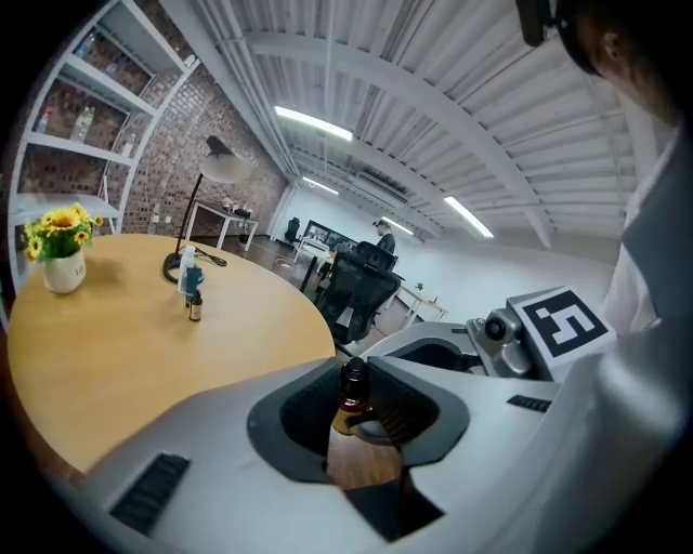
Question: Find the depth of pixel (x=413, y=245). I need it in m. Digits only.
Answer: 5.96

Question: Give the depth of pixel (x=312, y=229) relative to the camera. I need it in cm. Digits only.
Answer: 523

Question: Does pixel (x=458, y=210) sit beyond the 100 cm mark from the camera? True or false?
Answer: True.

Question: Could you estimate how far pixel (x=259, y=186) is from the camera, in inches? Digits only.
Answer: 152

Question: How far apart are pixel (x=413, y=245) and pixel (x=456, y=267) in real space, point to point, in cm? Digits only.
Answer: 207

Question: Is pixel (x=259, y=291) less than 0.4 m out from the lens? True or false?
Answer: False.

